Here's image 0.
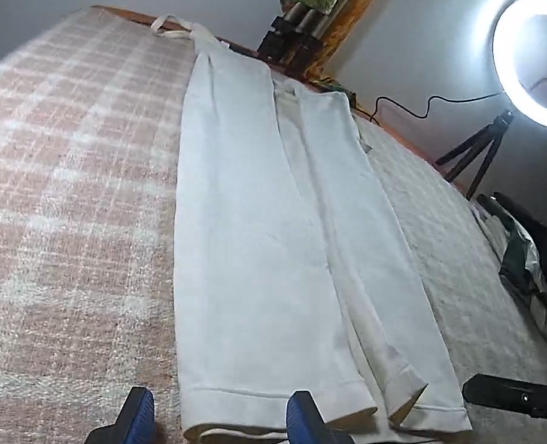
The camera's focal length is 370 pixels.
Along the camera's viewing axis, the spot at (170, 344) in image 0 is 14.2 centimeters out.
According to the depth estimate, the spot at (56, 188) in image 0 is 16.5 centimeters from the camera.
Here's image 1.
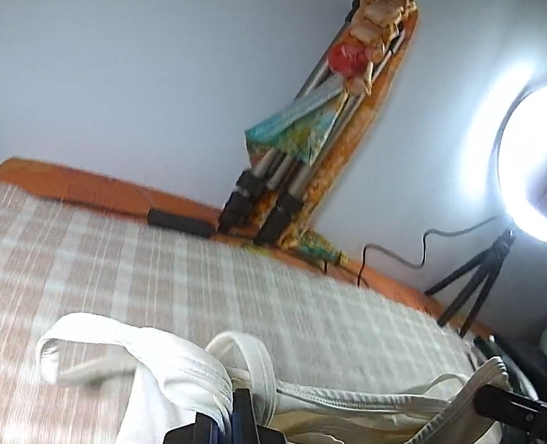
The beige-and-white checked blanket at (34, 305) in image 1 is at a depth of 19.7 centimeters.
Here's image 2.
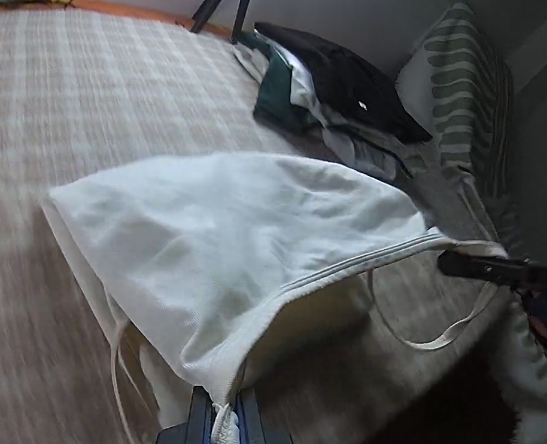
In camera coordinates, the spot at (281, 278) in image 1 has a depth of 39.0 centimeters.
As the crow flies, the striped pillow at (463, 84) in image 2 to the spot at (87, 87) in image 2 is 86.3 centimeters.
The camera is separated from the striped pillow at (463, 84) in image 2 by 80.3 centimeters.
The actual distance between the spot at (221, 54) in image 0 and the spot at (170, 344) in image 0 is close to 36.0 centimeters.
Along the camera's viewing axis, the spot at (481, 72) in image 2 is 82.9 centimeters out.
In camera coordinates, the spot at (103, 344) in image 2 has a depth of 16.6 centimeters.
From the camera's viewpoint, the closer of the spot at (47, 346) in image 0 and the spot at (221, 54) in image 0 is the spot at (47, 346) in image 0.
